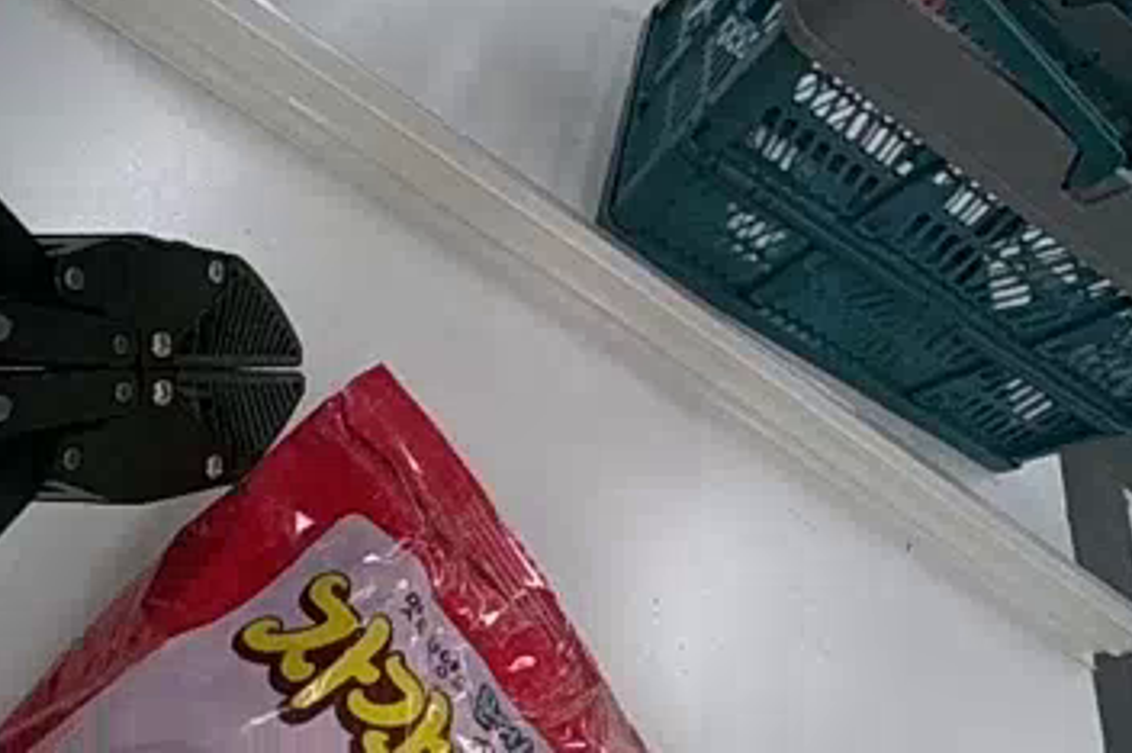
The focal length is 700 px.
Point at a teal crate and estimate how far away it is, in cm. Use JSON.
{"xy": [779, 197], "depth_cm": 29.2}
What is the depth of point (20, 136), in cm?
22.7
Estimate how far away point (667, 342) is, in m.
0.302
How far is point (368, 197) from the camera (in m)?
0.281
